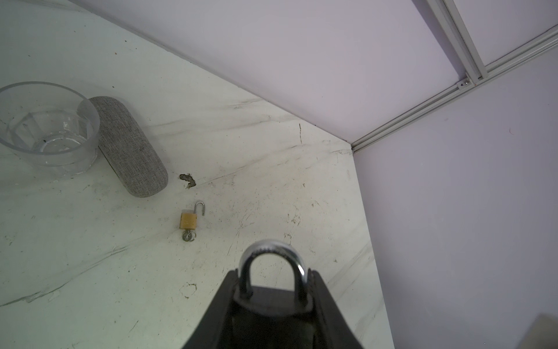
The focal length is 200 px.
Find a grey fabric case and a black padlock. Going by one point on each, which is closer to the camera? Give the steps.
Grey fabric case: at (133, 144), depth ~ 29.7 cm
Black padlock: at (272, 299), depth ~ 7.8 cm
Comparison: 7.8 < 29.7
Answer: black padlock
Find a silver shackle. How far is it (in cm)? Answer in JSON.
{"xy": [297, 262], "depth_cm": 7.7}
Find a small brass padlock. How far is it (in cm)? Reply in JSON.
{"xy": [188, 220], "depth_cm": 33.0}
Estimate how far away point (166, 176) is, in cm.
31.8
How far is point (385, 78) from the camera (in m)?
0.554
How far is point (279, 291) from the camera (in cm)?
8.3
